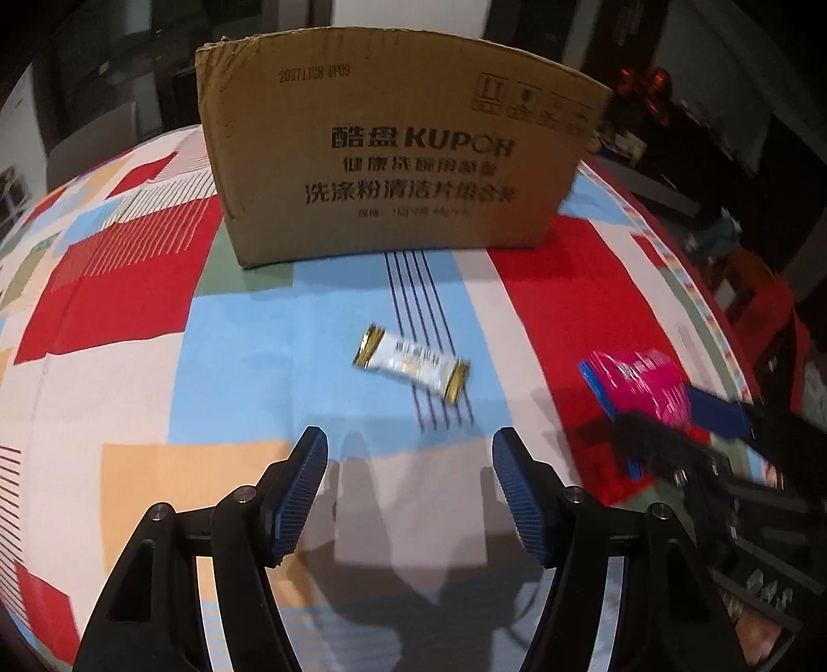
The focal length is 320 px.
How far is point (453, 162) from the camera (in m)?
0.159
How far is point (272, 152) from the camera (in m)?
0.128
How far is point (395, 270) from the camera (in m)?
0.209
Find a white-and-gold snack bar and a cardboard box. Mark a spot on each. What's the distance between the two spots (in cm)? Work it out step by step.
White-and-gold snack bar: pixel (412, 365), depth ≈ 16.1 cm
Cardboard box: pixel (398, 150), depth ≈ 14.6 cm
Gap across the image ≈ 11.5 cm
Depth gap = 16.1 − 14.6 = 1.5 cm
Distance = √(gap across the image² + depth gap²) = √(11.5² + 1.5²) = 11.6 cm
